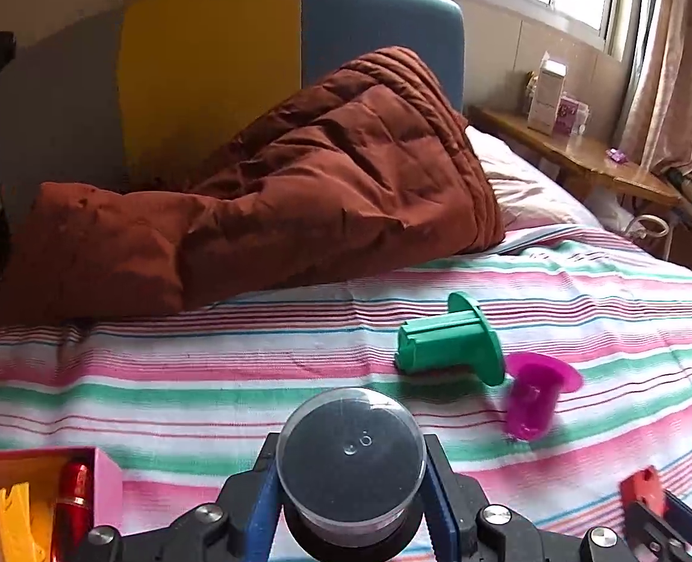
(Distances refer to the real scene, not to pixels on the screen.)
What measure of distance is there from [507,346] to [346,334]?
12.3 cm

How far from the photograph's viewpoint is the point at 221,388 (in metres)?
0.211

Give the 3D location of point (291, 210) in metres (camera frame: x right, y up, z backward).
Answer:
(-0.039, 0.052, -0.265)

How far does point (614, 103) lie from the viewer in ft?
3.668

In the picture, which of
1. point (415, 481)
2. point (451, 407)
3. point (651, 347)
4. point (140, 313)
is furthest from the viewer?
point (651, 347)

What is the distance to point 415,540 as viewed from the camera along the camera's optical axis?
0.145 m

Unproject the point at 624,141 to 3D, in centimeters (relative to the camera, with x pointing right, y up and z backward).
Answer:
(110.6, 63.3, -111.6)

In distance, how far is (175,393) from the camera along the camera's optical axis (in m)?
0.204

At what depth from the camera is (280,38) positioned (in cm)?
63.3

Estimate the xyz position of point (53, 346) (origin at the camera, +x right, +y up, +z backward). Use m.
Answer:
(-0.237, -0.040, -0.228)

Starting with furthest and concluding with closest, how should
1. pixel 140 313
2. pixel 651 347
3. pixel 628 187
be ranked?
pixel 628 187 → pixel 651 347 → pixel 140 313

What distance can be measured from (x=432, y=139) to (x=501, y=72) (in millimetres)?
968

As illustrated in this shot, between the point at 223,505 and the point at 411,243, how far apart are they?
0.860 feet

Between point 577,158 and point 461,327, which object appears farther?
point 577,158

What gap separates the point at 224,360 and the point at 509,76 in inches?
50.32

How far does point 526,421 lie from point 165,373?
0.226 m

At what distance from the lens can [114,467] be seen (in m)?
0.147

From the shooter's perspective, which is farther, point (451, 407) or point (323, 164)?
point (323, 164)

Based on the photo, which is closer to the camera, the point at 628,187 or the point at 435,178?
the point at 435,178

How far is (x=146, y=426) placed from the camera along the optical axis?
18.1cm

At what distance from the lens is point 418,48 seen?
699 millimetres

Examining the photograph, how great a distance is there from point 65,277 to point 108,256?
0.041 meters

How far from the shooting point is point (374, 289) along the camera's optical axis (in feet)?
0.970
